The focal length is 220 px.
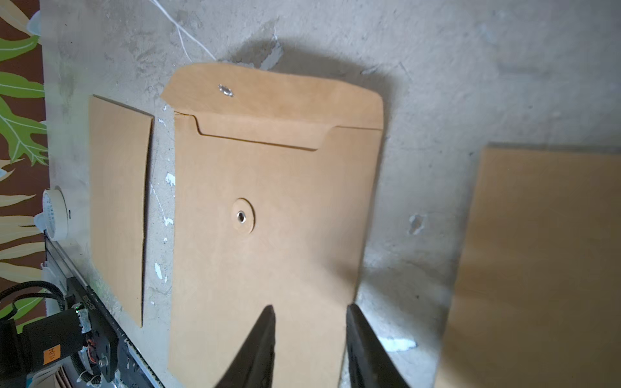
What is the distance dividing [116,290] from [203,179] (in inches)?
9.79

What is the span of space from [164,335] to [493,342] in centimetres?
29.2

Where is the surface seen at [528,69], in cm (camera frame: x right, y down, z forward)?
(7.8, -4.1, 7.7)

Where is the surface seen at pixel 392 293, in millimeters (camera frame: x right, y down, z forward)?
(41, 46, 107)

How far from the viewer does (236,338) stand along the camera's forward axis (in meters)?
0.172

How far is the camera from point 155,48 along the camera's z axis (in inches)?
8.01

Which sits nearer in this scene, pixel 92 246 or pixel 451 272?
pixel 451 272

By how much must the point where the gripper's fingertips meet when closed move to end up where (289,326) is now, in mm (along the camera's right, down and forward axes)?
(-14, 31, 48)

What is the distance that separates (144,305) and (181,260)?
4.46 inches

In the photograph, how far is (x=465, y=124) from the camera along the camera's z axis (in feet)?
0.287

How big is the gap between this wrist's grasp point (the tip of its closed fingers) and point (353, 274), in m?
0.033

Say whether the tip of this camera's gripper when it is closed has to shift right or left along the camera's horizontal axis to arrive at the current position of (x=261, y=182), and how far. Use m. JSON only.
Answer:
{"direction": "left", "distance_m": 0.033}

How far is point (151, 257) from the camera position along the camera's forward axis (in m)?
0.239

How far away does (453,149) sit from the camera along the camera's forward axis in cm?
9.0

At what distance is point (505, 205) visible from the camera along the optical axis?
0.081 meters

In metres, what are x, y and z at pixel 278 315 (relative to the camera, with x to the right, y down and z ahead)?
(-0.021, 0.077, 0.147)

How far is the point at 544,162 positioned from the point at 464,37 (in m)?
0.052

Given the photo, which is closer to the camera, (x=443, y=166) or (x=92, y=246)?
(x=443, y=166)

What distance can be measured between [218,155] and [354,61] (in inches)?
4.44

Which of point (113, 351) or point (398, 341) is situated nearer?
point (398, 341)

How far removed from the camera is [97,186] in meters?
0.302

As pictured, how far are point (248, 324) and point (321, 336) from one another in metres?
0.063

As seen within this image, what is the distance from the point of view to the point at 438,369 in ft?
0.318

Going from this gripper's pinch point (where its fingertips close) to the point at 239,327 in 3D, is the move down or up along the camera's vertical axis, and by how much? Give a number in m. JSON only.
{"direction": "down", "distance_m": 0.046}

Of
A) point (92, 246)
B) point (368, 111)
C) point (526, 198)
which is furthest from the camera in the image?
point (92, 246)

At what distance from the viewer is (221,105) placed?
0.146 metres

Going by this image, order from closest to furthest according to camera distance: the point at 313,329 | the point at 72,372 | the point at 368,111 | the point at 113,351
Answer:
the point at 368,111, the point at 313,329, the point at 113,351, the point at 72,372
